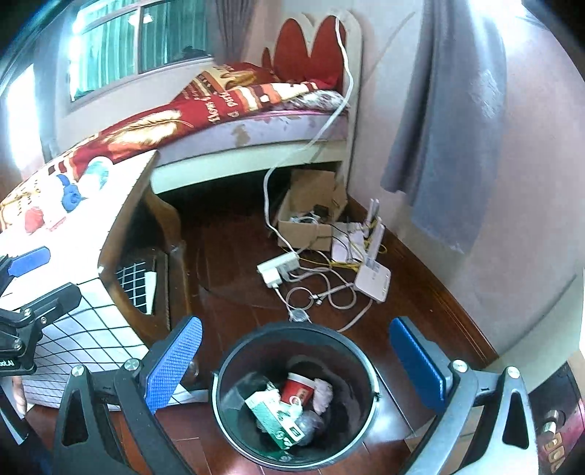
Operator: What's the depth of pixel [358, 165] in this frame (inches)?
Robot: 35.3 inches
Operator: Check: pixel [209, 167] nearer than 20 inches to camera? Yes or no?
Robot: No
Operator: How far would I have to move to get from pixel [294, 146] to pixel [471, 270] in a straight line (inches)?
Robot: 29.2 inches
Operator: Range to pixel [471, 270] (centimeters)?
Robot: 50.4 centimeters
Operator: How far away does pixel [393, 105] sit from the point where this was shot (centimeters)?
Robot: 59.7 centimeters
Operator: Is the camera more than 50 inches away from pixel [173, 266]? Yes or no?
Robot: No
